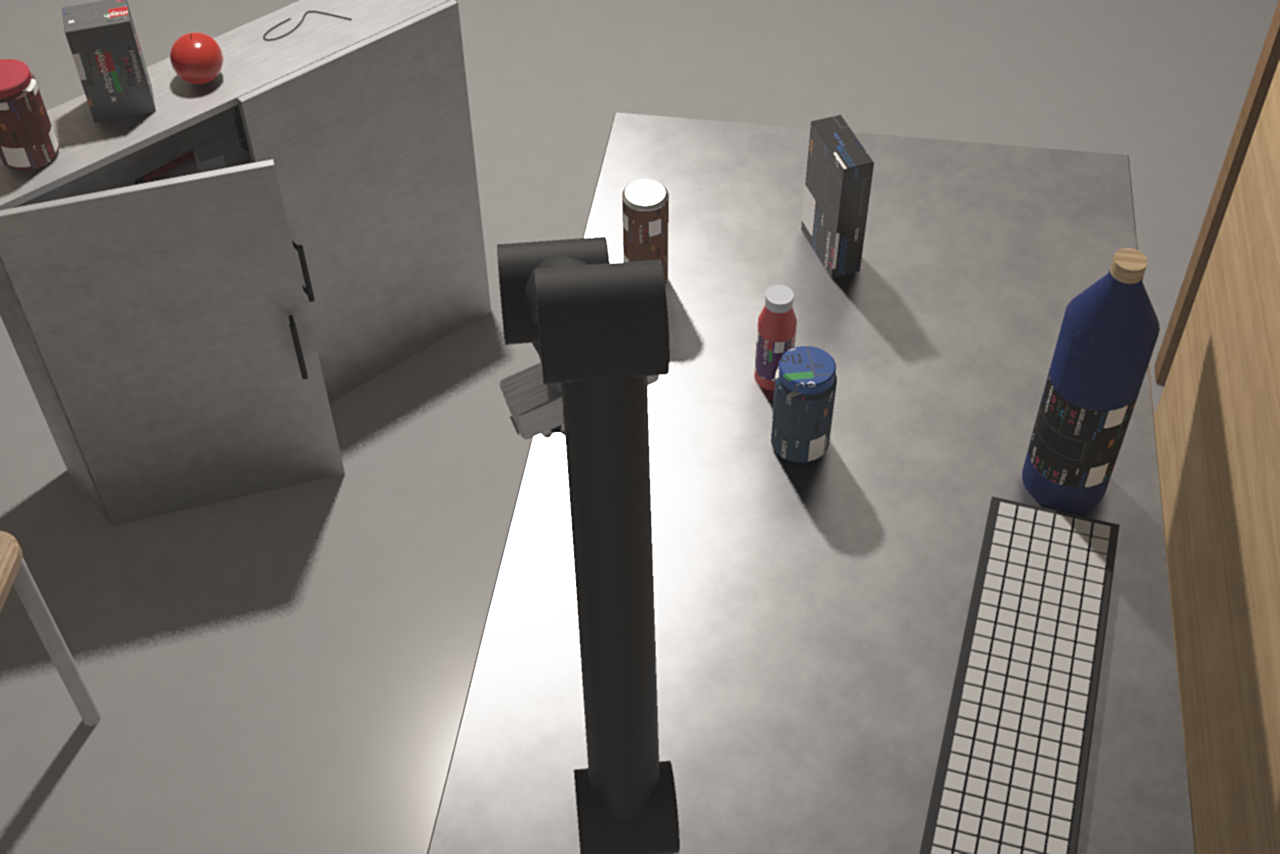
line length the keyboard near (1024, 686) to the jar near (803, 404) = 0.4 m
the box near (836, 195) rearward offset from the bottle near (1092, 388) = 0.3 m
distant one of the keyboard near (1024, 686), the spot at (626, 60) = the spot at (626, 60)
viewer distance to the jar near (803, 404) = 1.6 m
